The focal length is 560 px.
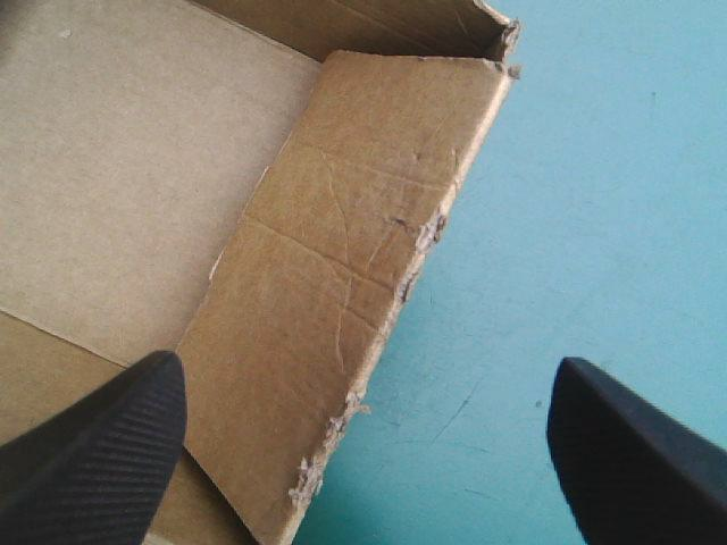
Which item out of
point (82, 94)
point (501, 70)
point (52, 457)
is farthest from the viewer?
point (82, 94)

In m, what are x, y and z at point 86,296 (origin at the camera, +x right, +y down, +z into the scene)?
(-0.135, 0.025, 0.278)

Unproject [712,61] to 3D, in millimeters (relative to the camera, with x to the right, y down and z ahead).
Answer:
(189, -99, 305)

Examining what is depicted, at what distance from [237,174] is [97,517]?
0.708ft

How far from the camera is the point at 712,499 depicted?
0.232ft

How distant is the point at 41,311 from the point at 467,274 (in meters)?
0.212

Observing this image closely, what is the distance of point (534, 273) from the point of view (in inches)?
11.67

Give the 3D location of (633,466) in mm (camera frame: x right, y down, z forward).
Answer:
(43, 35, 89)

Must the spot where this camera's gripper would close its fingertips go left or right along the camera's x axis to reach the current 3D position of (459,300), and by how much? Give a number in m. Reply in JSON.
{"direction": "right", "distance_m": 0.049}

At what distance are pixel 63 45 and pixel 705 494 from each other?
31.1 cm

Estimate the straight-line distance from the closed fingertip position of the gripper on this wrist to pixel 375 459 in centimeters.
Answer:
18.4

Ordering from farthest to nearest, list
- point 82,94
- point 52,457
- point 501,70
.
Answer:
point 82,94
point 501,70
point 52,457

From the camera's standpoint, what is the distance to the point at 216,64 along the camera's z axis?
285 millimetres

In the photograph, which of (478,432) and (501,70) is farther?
(478,432)

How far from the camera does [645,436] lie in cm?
8.7

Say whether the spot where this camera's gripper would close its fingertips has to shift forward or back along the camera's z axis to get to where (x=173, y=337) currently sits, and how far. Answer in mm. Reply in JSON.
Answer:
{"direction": "forward", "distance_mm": 156}

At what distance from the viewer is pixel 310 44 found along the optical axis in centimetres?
27.2

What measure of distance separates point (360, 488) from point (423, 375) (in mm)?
66

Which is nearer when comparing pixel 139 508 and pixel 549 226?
pixel 139 508

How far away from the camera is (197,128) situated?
285 millimetres

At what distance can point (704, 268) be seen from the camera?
0.302 m

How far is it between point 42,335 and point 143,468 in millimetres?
202

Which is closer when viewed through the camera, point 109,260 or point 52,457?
point 52,457

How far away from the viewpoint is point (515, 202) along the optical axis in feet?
0.973

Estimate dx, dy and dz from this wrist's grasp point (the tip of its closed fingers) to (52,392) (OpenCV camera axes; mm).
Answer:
(-121, 24, 97)

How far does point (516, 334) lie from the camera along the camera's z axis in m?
0.295

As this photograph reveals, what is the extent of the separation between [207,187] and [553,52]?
19.5cm
